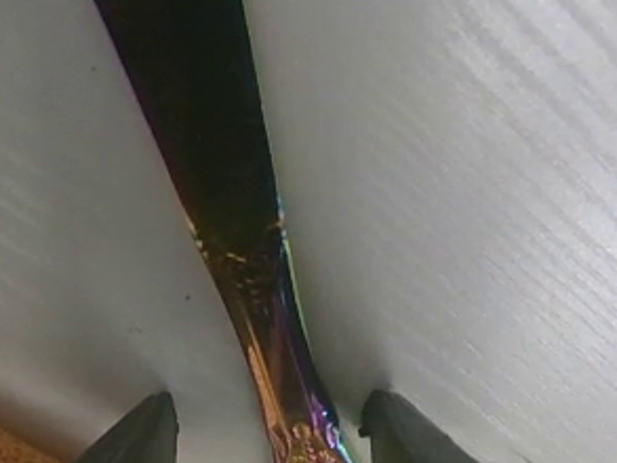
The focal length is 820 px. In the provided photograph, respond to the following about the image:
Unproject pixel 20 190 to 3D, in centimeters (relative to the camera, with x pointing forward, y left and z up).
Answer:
(12.1, 4.3, 0.6)

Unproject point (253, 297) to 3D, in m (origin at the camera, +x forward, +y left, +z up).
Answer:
(0.133, 0.009, -0.011)

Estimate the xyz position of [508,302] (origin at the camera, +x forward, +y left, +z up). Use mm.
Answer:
(136, -33, -12)

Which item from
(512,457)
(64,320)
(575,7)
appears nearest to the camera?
(575,7)

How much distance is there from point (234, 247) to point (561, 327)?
5.7cm

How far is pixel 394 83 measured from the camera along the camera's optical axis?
0.376 feet

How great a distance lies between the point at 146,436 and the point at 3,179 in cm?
4.3

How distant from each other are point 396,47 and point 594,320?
2.35 inches

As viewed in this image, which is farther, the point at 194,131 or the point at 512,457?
the point at 512,457

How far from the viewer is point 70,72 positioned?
0.11 m

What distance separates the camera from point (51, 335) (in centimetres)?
13.6

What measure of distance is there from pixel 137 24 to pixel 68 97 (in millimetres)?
15

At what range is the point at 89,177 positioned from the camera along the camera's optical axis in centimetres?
12.1

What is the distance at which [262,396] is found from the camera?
0.14m

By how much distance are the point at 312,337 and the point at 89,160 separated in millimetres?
47

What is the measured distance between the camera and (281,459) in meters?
0.15

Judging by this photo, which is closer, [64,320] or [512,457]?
[64,320]

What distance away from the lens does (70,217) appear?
0.12m

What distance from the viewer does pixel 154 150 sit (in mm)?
118

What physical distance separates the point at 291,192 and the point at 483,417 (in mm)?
59

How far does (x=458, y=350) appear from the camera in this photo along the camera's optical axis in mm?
141

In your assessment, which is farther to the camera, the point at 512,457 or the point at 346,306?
the point at 512,457

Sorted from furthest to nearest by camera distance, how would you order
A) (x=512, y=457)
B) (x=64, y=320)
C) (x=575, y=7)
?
(x=512, y=457)
(x=64, y=320)
(x=575, y=7)
